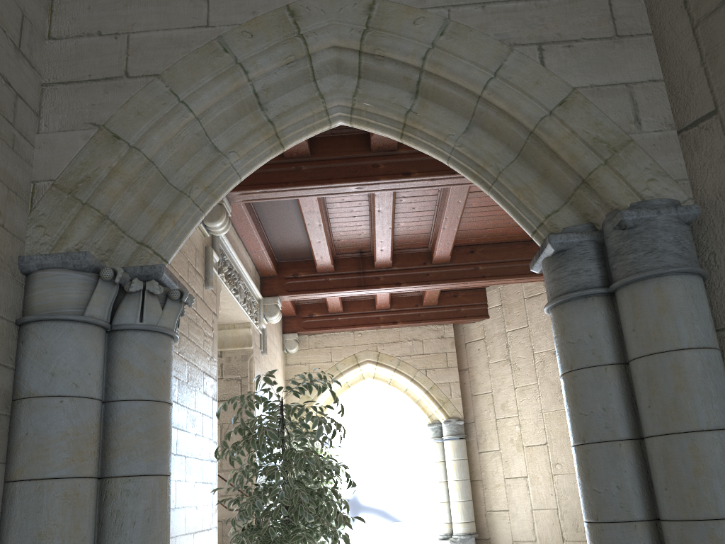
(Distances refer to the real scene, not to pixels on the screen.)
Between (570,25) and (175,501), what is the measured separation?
9.32 ft

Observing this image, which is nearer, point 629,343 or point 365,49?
point 629,343

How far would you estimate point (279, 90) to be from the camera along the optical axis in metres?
2.28

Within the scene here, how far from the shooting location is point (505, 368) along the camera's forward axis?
24.4 ft

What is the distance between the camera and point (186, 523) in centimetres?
342

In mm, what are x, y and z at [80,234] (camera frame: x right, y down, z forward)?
(-903, -215, 2007)

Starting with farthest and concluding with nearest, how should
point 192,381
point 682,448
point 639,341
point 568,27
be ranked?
point 192,381
point 568,27
point 639,341
point 682,448

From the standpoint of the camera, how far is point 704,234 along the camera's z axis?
2.01 meters

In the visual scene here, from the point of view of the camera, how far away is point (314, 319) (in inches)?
307

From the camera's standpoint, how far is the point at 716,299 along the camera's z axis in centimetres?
195

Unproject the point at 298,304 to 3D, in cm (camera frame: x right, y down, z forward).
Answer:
(-80, 4, 785)

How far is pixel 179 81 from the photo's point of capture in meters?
2.16

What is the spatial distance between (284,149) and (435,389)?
565 cm

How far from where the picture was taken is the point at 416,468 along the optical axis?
917 centimetres

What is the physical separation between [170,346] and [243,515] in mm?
1232

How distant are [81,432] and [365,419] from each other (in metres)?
7.73

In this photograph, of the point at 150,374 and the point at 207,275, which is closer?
the point at 150,374

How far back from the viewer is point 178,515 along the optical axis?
10.8 feet

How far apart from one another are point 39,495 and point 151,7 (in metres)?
1.69

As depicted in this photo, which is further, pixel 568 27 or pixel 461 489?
pixel 461 489

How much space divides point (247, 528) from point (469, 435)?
4.95 m

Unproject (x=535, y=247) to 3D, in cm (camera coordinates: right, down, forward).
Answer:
(177, -55, 641)

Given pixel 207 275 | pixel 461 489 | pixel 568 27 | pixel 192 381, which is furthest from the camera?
pixel 461 489
